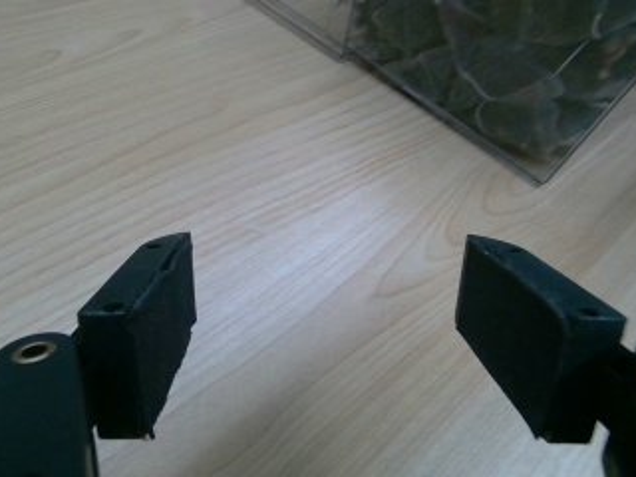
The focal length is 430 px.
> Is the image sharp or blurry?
Blurry
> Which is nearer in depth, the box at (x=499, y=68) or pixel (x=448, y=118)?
The box at (x=499, y=68).
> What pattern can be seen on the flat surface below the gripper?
It has a pale wood grain pattern with curved lines.
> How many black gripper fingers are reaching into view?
Two fingers
